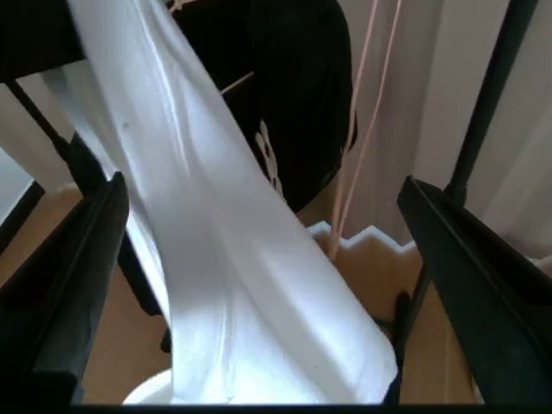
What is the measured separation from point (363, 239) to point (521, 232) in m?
0.490

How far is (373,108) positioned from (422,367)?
2.599 ft

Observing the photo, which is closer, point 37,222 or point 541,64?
point 541,64

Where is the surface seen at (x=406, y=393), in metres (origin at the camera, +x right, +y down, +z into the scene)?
(0.381, 0.553, 1.154)

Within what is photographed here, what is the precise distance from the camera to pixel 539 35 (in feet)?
2.507

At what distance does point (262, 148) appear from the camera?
573 mm

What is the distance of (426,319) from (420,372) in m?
0.170

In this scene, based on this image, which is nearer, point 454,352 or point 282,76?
point 282,76

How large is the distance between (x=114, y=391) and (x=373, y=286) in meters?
0.975

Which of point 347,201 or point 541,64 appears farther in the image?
point 347,201

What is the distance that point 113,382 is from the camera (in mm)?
1269

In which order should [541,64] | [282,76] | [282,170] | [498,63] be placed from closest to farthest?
[498,63] < [282,76] < [282,170] < [541,64]

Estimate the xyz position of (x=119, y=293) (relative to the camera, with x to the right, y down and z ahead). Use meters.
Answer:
(-0.644, 0.356, 1.475)

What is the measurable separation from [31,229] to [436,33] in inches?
72.54

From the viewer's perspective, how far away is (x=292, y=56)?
1.744 ft

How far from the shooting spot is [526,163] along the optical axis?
1.016 metres

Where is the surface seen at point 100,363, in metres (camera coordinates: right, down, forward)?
(-0.644, 0.577, 1.311)

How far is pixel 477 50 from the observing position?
831mm

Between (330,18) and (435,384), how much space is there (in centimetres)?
108.5

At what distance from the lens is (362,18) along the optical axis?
31.96 inches

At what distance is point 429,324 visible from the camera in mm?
1268

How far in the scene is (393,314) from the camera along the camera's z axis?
1.295 meters

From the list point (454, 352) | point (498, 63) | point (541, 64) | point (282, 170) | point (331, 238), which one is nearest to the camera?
point (498, 63)
